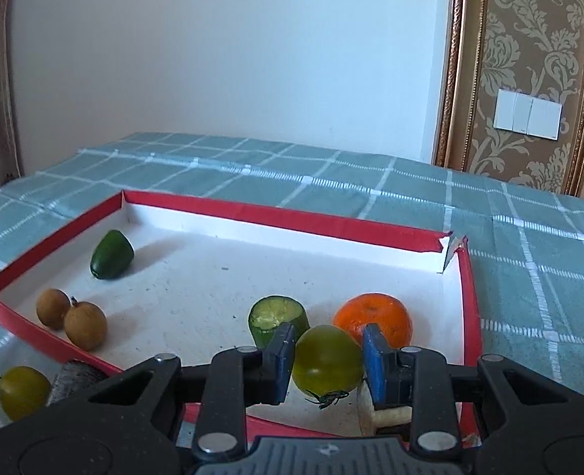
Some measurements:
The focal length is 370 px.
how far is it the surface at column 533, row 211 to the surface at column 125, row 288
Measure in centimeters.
about 47.0cm
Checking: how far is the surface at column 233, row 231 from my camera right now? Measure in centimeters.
about 32.1cm
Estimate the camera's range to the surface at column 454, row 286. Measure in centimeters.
about 24.9cm
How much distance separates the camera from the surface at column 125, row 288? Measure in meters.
about 0.259m
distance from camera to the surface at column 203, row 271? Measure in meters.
about 0.281m
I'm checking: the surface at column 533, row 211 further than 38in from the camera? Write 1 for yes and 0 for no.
0
